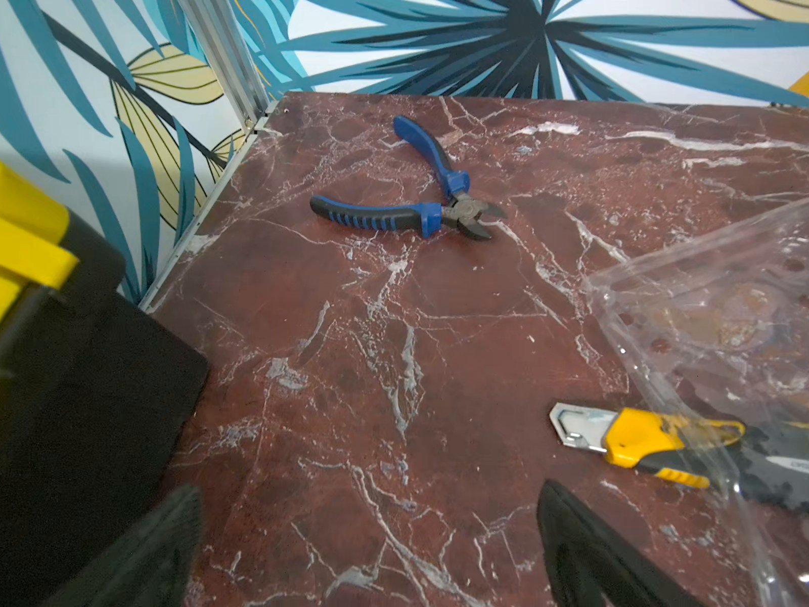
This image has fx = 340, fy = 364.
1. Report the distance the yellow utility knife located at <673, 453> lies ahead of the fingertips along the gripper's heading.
It's 5.0 cm.
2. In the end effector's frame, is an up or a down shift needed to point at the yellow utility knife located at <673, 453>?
Move down.
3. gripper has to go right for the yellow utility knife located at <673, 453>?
yes
